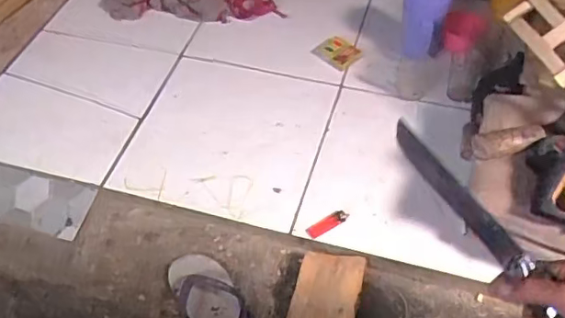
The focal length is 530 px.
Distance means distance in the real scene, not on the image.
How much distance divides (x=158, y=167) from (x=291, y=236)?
298 millimetres

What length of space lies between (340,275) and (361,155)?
0.858 ft

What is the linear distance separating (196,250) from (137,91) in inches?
16.05

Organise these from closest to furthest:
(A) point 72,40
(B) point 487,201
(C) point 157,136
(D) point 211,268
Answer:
(B) point 487,201, (D) point 211,268, (C) point 157,136, (A) point 72,40

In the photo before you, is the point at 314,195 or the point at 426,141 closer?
the point at 314,195

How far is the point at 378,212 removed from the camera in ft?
3.283

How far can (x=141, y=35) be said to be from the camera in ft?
4.022

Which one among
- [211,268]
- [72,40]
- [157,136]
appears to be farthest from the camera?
[72,40]

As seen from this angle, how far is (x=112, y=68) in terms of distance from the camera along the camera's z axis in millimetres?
1194

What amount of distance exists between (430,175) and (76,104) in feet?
2.775

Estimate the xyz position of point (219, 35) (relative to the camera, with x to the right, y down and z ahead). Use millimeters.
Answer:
(-150, -292, 1268)

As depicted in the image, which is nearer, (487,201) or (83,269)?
(487,201)

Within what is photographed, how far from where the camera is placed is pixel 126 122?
1.140m

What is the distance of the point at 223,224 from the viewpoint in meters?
1.029

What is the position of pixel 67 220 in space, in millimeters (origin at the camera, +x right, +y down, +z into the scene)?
(-409, 116, 1022)

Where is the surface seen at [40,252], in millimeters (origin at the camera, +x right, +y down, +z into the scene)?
(-458, 177, 1020)

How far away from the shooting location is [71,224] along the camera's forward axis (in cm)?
102.1

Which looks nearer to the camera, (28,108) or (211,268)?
(211,268)

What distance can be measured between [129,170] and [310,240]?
381 millimetres

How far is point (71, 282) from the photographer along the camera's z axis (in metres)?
1.010

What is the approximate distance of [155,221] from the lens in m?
1.045

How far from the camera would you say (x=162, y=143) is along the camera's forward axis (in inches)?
43.54

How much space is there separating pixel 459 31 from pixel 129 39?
732mm
